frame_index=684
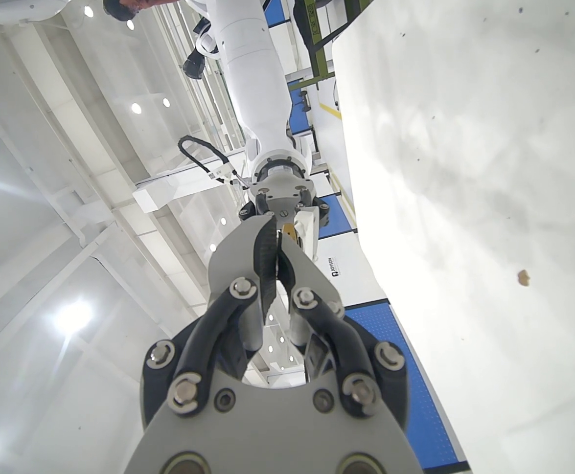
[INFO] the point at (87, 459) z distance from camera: 2.21 metres.
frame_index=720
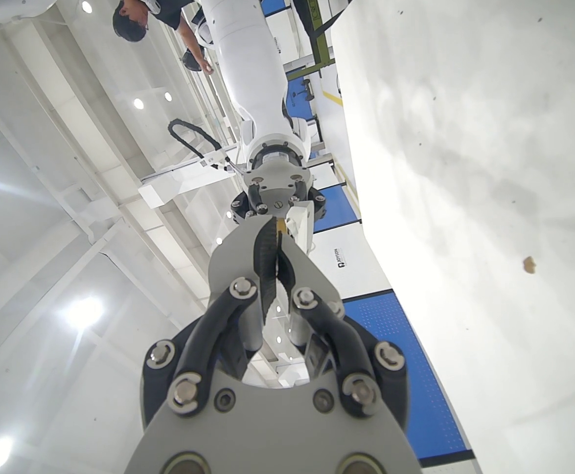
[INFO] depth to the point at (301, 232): 0.17 metres.
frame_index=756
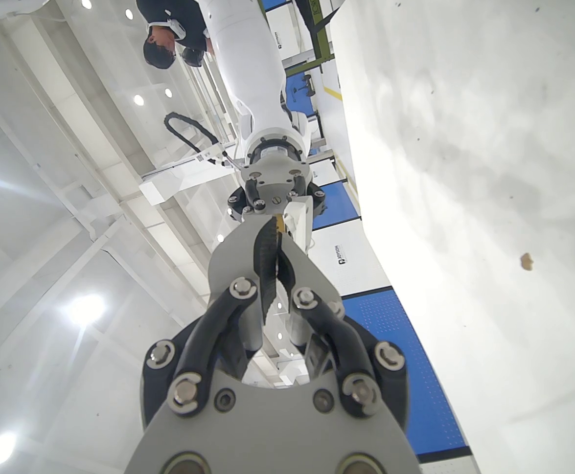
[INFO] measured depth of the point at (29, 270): 2.18 metres.
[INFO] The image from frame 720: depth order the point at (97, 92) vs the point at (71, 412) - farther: The point at (97, 92).
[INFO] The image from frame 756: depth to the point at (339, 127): 4.07 metres.
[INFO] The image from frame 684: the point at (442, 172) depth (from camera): 0.25 metres.
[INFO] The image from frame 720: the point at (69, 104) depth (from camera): 2.79 metres.
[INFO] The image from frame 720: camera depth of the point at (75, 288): 2.51 metres.
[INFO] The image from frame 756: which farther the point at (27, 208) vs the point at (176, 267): The point at (176, 267).
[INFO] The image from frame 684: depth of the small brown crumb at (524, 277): 0.17 metres.
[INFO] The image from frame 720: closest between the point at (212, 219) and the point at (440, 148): The point at (440, 148).
